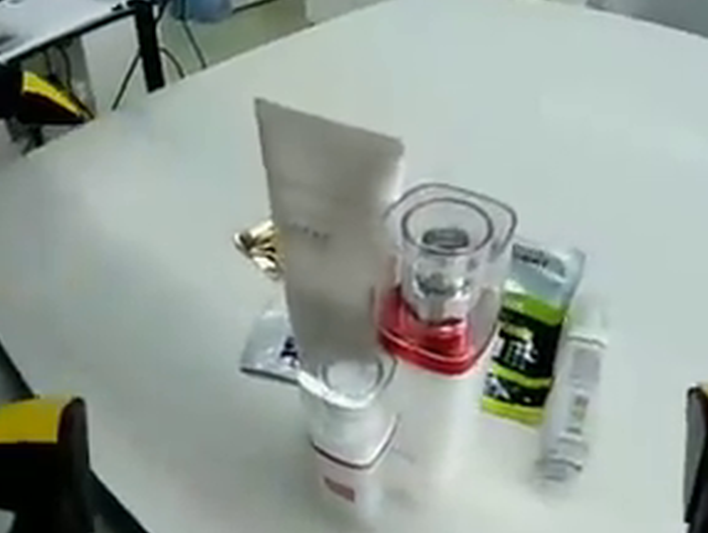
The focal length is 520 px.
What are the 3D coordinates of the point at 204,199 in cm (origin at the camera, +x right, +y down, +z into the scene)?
(-13.5, -5.7, 45.4)

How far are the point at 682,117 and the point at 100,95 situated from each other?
2068mm

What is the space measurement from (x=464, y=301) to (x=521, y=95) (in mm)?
517

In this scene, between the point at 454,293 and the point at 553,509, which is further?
the point at 553,509

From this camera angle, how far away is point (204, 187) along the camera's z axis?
1.541 feet

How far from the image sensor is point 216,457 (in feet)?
0.885

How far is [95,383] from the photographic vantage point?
0.999ft

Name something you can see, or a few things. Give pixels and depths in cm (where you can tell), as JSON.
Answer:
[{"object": "clear-capped pump bottle", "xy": [439, 330]}, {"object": "small bottle", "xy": [347, 440], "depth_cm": 17.8}, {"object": "tall tube", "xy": [328, 226], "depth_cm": 17.9}, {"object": "slim tube", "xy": [568, 407], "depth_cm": 24.9}, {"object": "green sachet", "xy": [526, 323], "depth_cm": 32.6}]

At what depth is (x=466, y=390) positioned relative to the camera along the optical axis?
0.589 ft

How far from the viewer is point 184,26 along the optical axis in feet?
10.453

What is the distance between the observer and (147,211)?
0.441 metres

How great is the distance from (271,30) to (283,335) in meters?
3.168

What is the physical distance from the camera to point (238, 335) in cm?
33.7

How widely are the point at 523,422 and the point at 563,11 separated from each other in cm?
93.8

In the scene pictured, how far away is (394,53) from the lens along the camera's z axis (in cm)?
71.9

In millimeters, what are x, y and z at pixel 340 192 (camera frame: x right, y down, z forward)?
(-4, -24, 169)

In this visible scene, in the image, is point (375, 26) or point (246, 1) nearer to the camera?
point (375, 26)

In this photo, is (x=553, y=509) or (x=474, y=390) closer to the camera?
(x=474, y=390)
